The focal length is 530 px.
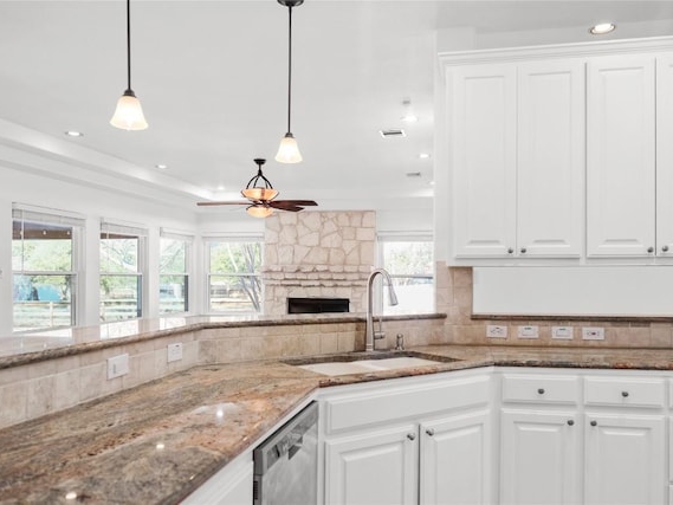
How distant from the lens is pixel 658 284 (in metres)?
3.04

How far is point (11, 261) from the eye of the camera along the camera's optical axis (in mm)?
5347

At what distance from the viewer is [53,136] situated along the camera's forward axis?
530cm

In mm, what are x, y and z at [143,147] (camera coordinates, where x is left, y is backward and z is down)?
(2055, -5694, -1123)

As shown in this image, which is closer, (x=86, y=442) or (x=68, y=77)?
(x=86, y=442)

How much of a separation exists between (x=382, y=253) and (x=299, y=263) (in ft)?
4.36

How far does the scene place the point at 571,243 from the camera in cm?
274

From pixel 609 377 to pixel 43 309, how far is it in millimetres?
5660

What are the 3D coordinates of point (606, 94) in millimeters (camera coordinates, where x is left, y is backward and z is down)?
(-1413, -2722, -830)

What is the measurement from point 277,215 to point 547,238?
244 inches

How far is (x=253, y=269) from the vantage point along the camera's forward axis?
9.22 metres

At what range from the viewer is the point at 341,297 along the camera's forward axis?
26.8ft

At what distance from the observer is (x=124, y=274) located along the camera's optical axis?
724 cm

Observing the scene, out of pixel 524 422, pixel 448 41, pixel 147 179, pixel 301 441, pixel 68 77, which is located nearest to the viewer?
pixel 301 441

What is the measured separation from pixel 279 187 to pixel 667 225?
609 cm

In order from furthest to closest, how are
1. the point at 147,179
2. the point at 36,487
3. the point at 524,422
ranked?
the point at 147,179
the point at 524,422
the point at 36,487

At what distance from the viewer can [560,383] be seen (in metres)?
2.43

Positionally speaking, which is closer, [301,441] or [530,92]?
[301,441]

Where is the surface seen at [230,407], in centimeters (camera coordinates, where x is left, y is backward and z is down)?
(33, -167, 49)

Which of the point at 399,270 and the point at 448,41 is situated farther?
the point at 399,270

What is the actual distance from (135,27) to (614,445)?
3333 millimetres

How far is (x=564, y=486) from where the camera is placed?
243cm

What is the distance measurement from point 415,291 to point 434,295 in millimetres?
5247
